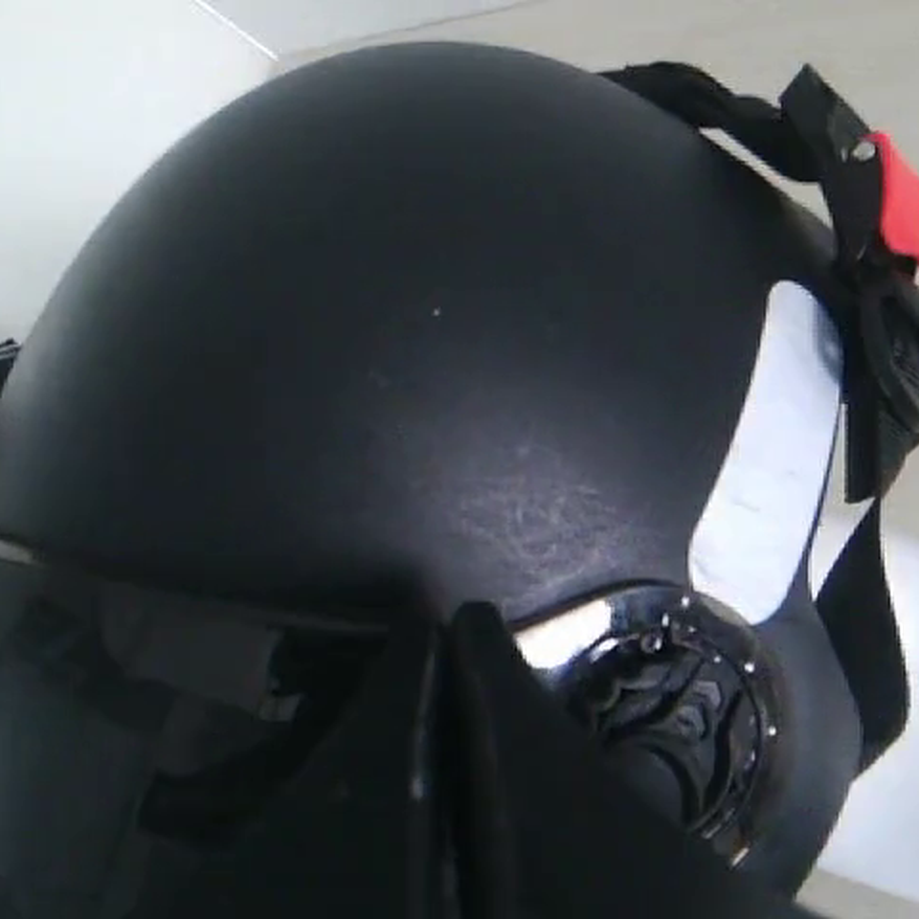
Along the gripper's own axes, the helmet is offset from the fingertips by 0.4 inches left, 0.4 inches up and 0.2 inches forward.
